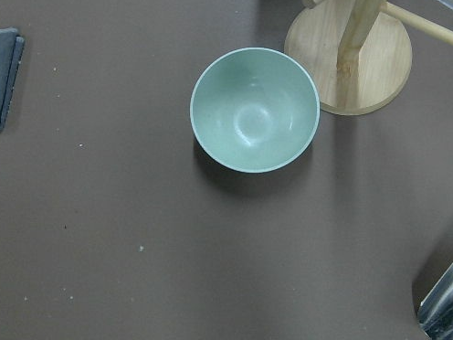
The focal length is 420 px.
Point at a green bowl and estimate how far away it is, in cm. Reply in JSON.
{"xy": [255, 100], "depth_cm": 47.9}
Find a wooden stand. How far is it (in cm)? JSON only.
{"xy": [350, 40], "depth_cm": 43.7}
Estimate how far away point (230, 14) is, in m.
0.521
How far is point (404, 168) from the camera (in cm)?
47.2
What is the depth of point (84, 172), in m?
0.480
